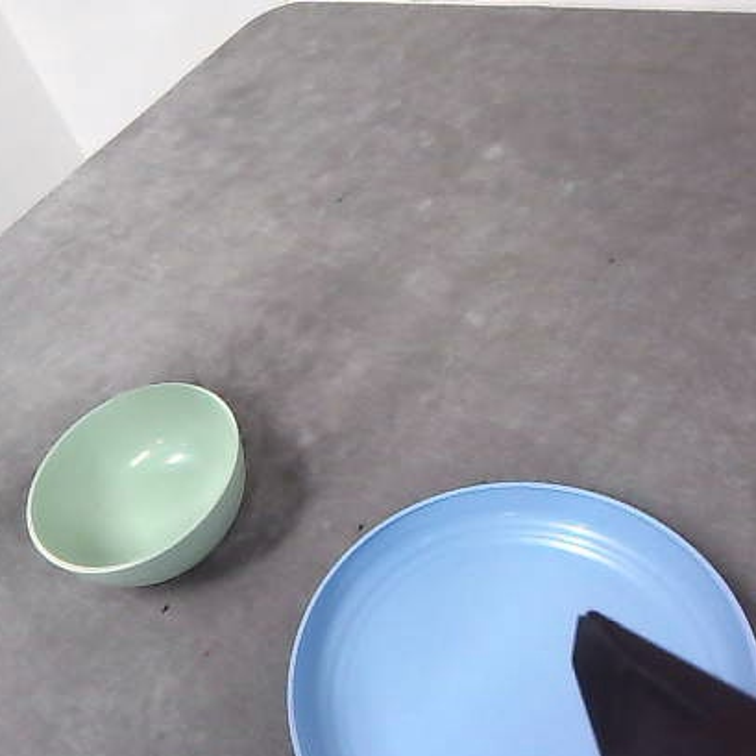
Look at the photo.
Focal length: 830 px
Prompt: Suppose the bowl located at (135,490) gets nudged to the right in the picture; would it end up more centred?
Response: yes

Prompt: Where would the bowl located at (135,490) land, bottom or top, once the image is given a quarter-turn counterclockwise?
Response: bottom

